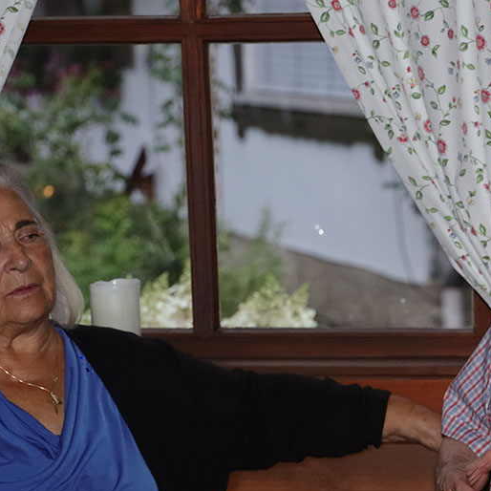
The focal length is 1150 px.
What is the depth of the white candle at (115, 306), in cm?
257.8
